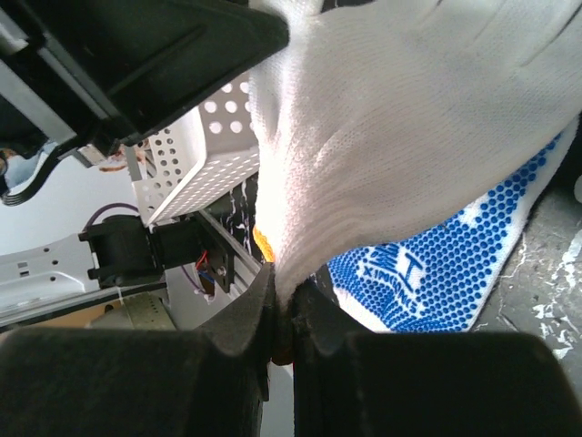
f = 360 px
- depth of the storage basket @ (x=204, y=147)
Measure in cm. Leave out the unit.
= 23.5
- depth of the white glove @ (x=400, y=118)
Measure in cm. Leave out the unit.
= 11.5
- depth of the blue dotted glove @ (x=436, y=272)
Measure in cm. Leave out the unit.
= 19.2
